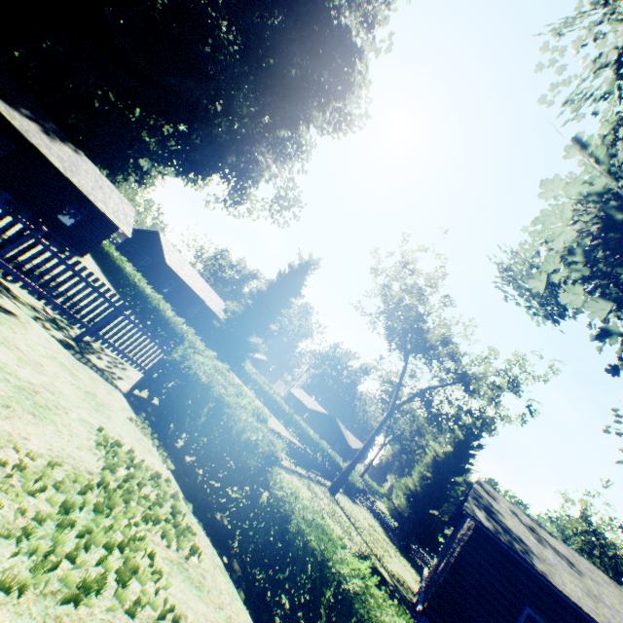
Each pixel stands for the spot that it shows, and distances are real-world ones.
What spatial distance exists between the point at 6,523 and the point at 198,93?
2154 cm

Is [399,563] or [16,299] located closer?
[16,299]

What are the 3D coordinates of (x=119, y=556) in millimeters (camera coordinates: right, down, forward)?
(-1453, 1850, 2354)

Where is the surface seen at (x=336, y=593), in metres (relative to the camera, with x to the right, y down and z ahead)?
(0.42, 4.79, 5.29)

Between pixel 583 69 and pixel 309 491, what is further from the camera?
pixel 309 491

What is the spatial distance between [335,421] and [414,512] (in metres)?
33.3

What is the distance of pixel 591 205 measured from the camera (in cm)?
761

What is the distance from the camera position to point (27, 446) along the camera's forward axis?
2561 millimetres

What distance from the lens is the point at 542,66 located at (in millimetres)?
10758

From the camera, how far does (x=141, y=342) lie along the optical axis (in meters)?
9.28

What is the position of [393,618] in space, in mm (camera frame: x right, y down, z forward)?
(1366, 5099, 5172)

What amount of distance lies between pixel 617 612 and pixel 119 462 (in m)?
15.4

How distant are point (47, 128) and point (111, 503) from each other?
29588 millimetres

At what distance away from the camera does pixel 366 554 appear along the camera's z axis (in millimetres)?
16406

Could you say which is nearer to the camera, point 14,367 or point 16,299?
point 14,367

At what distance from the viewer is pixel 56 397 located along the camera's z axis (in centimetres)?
377

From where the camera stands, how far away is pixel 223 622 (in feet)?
9.52

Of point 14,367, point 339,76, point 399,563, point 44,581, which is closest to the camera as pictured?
point 44,581

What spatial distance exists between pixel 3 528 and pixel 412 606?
19617mm

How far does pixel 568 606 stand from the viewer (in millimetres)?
9461

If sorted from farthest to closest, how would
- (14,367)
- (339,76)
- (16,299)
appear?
(339,76) → (16,299) → (14,367)

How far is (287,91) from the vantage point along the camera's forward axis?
17.3 meters

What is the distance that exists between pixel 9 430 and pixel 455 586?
44.4 ft
